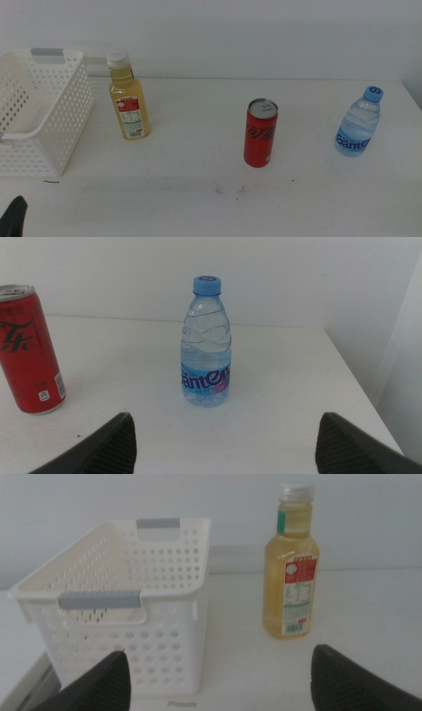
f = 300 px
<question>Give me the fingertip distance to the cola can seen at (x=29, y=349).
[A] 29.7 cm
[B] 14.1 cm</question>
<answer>A</answer>
